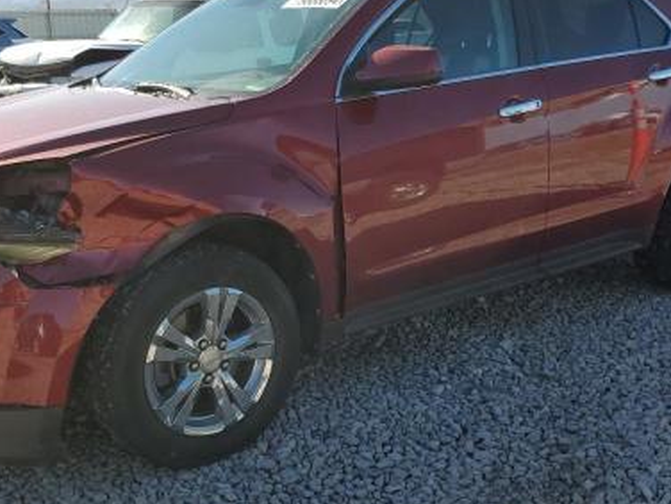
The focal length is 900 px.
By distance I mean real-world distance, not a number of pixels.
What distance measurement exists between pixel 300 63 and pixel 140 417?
4.81 ft

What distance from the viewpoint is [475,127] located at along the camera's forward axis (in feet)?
12.5

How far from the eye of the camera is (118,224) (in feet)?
9.35

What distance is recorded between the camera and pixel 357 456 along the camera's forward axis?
333 centimetres

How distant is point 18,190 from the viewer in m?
2.81

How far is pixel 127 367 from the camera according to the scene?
2.92 m

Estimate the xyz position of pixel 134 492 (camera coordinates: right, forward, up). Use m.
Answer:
(-0.69, 3.08, -0.83)

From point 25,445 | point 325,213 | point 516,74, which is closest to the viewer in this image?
point 25,445

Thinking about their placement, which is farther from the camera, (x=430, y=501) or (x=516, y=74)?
(x=516, y=74)

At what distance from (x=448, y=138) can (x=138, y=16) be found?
349 inches

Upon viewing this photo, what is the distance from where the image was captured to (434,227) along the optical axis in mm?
3746

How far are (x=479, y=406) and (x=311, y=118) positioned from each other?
54.1 inches

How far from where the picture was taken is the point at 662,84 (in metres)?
4.64

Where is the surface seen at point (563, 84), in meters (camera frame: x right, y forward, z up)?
(1.04, 4.18, 0.77)

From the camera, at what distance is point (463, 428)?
140 inches

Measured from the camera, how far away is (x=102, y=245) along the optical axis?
282 cm

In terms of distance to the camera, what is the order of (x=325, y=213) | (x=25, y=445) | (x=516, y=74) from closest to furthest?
1. (x=25, y=445)
2. (x=325, y=213)
3. (x=516, y=74)

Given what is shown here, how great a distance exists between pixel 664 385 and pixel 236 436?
1896 mm

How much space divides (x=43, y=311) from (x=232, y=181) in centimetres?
78

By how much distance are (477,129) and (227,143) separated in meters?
1.20

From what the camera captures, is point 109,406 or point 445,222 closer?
point 109,406

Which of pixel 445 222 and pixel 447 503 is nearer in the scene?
pixel 447 503

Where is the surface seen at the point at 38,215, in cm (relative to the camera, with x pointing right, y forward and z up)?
(-94, 279, 12)
